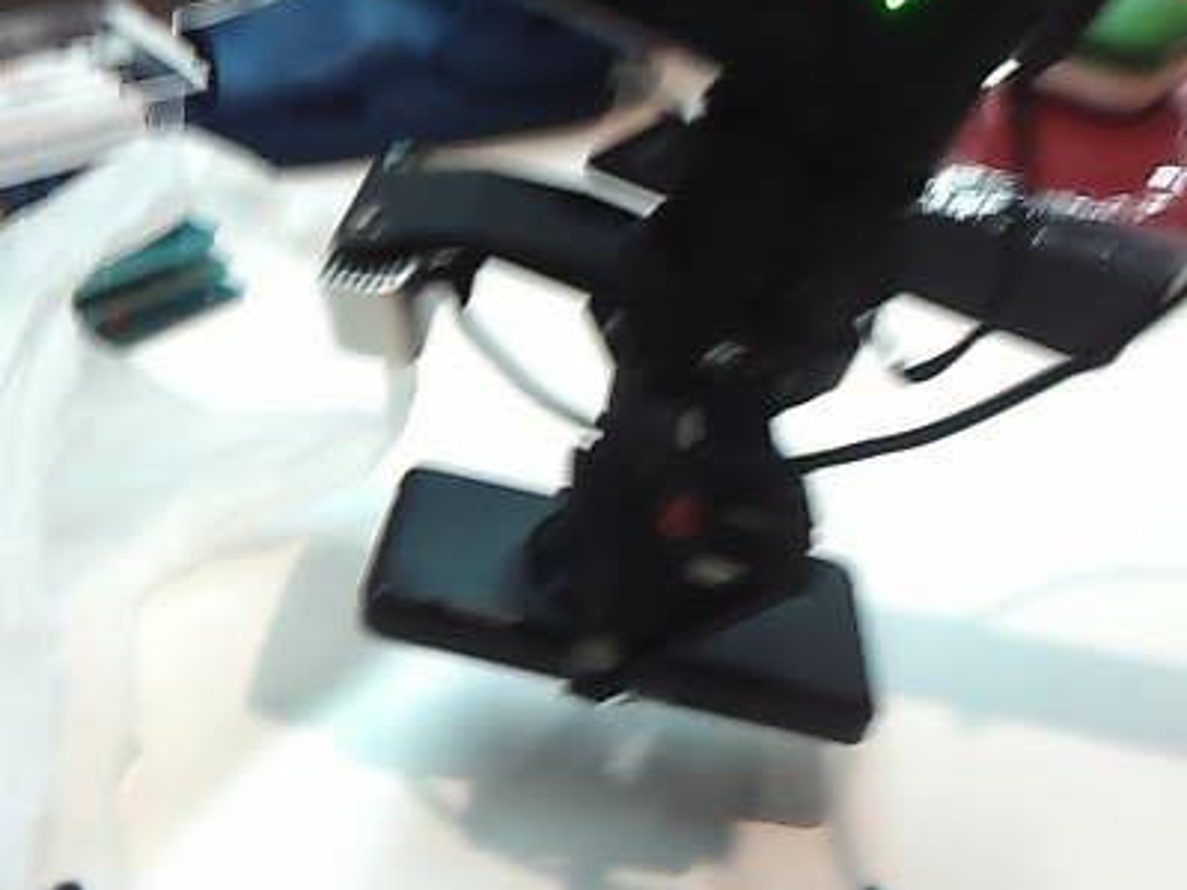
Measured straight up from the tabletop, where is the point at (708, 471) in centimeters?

14.2 centimeters

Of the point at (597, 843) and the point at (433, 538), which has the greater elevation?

the point at (433, 538)

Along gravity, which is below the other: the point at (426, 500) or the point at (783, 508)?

the point at (426, 500)

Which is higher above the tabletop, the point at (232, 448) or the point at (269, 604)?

the point at (232, 448)

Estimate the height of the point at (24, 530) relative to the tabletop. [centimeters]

14.3 centimeters

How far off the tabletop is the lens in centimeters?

32.5 centimeters

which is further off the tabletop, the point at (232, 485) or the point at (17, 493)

the point at (17, 493)

